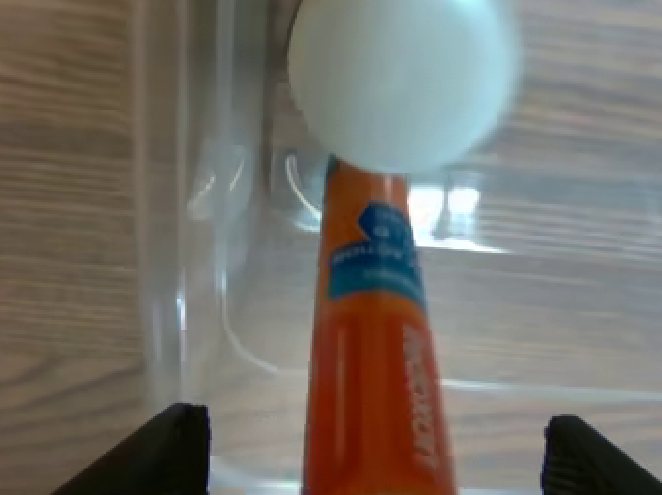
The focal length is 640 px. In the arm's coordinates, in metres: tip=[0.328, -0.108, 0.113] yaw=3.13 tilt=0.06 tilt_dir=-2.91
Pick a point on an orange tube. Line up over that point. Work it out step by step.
Orange tube: pixel (372, 370)
Spot straight below the gripper: (354, 219)
Gap right in the picture: about 0.003 m
Gap up in the picture: about -0.007 m
Picture right, in the arm's axes = (cos(yaw), sin(yaw)) = (cos(3.13), sin(3.13)) = (-1.000, 0.012)
Picture up, in the arm's axes = (-sin(yaw), cos(yaw)) = (-0.012, -1.000)
Move = gap right * picture right + gap up * picture up = 0.003 * (-1.000, 0.012) + (-0.007) * (-0.012, -1.000) = (-0.003, 0.007) m
Goal = tip + move = (0.328, -0.108) + (-0.003, 0.007) = (0.325, -0.101) m
Length of the move = sqrt((-0.003)^2 + 0.007^2) = 0.008 m
Lined up already (within 0.02 m)? 0.008 < 0.02, so yes
